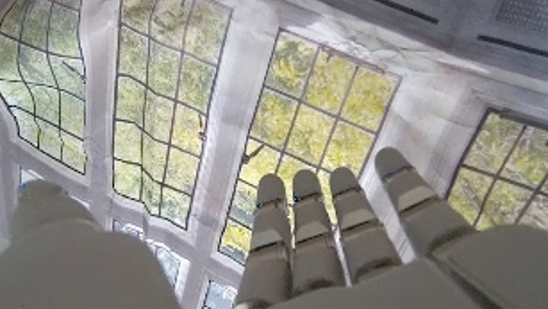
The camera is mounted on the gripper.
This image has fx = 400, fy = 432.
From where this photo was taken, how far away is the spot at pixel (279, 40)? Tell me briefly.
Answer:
The spot at pixel (279, 40) sits about 0.531 metres away.
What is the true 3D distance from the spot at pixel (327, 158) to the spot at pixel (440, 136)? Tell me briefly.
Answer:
It comes to 0.144 metres.
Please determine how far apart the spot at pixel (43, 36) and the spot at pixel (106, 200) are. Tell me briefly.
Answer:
0.274 metres
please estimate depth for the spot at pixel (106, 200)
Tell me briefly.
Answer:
The depth is 0.727 metres.
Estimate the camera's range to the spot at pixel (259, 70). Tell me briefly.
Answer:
I'd say 0.546 metres.
